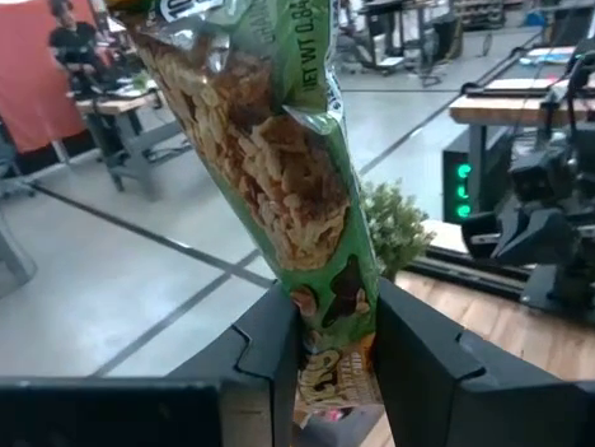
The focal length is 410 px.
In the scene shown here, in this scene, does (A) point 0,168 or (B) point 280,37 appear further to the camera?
(A) point 0,168

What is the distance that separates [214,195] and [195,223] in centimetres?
42.9

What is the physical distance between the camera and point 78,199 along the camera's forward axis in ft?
12.69

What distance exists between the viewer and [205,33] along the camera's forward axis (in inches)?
2.70

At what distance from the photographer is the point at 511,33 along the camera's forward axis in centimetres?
491.3

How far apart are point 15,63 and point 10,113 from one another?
41.5cm

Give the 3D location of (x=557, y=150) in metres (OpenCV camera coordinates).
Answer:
(0.299, -0.083, 0.467)

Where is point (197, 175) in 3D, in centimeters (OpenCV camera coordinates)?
(-92.7, -44.8, 384.7)

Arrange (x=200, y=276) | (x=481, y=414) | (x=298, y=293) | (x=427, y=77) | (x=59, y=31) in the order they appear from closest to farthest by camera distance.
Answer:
(x=481, y=414) → (x=298, y=293) → (x=200, y=276) → (x=59, y=31) → (x=427, y=77)

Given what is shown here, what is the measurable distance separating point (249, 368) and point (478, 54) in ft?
18.56

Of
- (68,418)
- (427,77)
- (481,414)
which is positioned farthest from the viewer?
(427,77)

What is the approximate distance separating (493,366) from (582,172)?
0.52 m

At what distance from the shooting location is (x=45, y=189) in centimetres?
418.6

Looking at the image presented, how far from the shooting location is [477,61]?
4.78 metres

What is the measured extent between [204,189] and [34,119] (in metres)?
1.60

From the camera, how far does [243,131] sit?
70mm

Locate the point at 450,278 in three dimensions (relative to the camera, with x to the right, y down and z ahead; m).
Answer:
(0.280, 0.100, 0.747)

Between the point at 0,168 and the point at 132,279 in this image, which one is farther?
the point at 0,168

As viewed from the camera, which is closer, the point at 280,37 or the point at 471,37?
the point at 280,37

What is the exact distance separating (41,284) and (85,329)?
2.368 ft

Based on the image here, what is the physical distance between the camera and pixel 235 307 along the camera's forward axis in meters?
2.09

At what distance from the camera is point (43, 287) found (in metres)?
2.59

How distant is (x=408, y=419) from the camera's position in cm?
7.8
